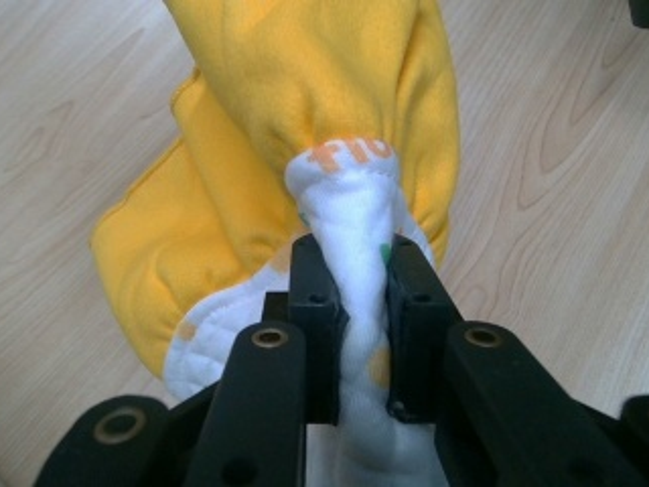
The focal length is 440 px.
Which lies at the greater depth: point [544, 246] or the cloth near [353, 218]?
point [544, 246]
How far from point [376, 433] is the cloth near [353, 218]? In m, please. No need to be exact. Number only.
0.04
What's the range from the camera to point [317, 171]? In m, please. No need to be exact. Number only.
0.09
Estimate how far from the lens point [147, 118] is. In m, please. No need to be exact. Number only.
0.27
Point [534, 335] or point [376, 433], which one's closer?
point [376, 433]
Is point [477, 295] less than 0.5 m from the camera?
Yes.
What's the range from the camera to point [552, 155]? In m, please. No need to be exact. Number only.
0.26
